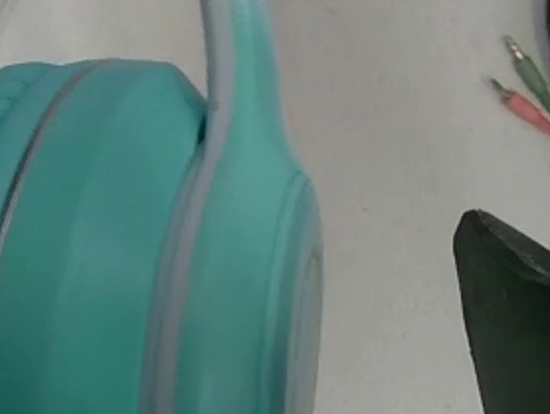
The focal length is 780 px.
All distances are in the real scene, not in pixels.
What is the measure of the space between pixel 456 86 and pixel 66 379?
0.34 m

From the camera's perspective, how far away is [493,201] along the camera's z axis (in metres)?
0.40

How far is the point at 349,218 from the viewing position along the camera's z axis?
15.06 inches

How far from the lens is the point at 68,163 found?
9.8 cm

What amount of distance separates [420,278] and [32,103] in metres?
0.31

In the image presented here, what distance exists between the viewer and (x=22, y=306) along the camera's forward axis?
92 mm

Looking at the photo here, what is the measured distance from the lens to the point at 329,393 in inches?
15.11

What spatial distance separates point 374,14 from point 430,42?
0.03 meters

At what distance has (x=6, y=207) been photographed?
0.313 ft

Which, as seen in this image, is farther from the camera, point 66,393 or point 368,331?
point 368,331

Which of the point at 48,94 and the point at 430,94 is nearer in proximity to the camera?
the point at 48,94

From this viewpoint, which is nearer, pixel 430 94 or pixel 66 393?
pixel 66 393

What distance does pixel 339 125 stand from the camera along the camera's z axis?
380mm

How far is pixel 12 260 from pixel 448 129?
0.33 metres

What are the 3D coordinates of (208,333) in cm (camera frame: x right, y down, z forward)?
(-0.8, 1.6, 9.8)

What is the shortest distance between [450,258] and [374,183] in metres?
0.06

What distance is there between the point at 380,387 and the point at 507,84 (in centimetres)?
16.8

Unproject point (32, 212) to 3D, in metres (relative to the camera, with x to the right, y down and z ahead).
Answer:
(-0.030, 0.001, 0.095)

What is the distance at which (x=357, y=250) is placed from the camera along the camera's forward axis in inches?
15.13

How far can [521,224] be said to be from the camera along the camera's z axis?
40.8 centimetres

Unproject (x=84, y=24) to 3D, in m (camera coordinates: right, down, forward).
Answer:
(-0.086, -0.082, 0.345)
